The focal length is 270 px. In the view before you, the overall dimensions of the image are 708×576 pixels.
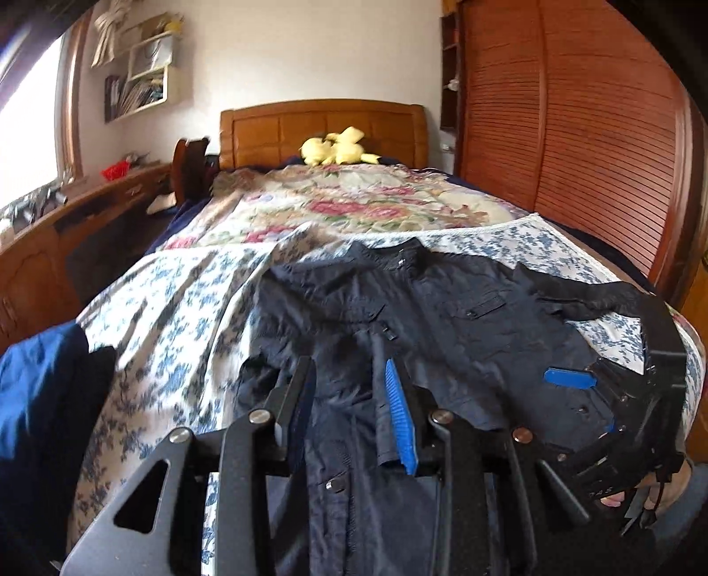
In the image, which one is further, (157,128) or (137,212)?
(157,128)

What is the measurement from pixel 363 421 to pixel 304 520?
125 mm

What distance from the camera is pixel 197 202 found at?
3.555ft

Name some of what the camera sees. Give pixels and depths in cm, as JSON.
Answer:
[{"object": "blue-flowered sheet", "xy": [177, 310], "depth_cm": 43.1}]

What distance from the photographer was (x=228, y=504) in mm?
42

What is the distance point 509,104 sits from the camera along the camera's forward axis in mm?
965

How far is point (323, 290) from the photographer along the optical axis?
474 millimetres

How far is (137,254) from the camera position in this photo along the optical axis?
2.862 ft

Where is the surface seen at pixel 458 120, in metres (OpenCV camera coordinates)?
(0.688, -1.114, 1.388)

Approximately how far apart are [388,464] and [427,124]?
220.6cm

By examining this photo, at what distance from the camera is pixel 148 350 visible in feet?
1.132

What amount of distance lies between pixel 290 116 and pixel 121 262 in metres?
1.369

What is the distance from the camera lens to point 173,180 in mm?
950

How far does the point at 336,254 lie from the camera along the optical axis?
0.633m

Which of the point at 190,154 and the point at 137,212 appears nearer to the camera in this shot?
the point at 190,154

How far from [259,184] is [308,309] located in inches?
46.33

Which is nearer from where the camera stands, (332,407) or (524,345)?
(332,407)

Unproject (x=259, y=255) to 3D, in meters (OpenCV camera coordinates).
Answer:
(-0.217, -0.093, 0.616)
